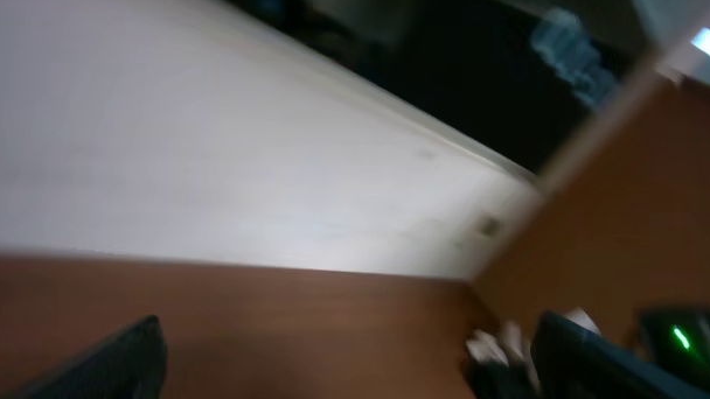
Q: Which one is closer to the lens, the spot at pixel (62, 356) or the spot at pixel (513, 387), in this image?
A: the spot at pixel (62, 356)
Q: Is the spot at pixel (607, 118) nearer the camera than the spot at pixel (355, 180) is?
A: nope
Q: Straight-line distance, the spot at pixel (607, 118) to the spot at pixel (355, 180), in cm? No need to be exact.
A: about 76 centimetres
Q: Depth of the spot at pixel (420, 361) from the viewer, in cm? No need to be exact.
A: about 76 centimetres
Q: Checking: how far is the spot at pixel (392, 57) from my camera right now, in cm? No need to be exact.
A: about 62 centimetres
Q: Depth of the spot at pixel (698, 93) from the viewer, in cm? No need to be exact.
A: about 90 centimetres
